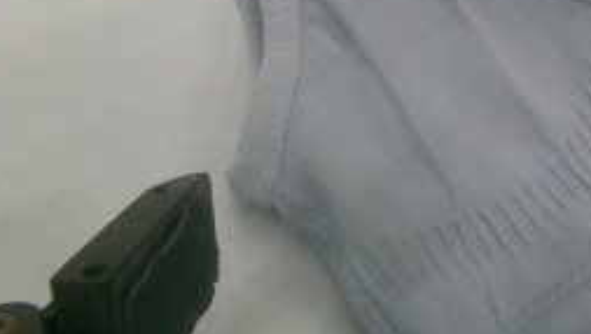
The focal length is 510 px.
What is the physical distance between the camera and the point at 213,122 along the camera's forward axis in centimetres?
16.9

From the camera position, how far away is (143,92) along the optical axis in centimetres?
17.0

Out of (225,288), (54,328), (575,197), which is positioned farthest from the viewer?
(575,197)

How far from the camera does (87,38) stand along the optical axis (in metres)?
0.18

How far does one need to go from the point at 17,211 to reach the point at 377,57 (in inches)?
4.56

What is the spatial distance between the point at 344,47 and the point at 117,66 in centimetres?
7.4

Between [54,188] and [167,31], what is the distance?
0.213ft

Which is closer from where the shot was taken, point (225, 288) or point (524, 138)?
point (225, 288)

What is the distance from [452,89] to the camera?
17.4 centimetres

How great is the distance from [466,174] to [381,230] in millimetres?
38

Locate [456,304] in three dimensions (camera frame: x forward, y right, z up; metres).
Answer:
(0.152, 0.050, -0.043)

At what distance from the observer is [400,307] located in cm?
14.9

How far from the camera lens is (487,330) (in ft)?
0.49

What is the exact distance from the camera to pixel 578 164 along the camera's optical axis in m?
0.17

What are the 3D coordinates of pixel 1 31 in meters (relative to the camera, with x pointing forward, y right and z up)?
(0.172, -0.092, 0.043)

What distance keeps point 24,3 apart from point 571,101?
7.66 inches

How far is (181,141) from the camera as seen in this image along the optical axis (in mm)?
165

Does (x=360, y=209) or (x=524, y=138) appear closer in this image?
(x=360, y=209)

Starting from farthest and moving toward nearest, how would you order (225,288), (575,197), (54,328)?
(575,197) > (225,288) > (54,328)

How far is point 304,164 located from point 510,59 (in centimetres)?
9.3

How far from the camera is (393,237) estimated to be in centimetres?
14.9

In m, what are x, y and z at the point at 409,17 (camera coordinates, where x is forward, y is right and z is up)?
(0.178, 0.041, 0.053)

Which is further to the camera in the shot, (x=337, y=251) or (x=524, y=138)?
(x=524, y=138)
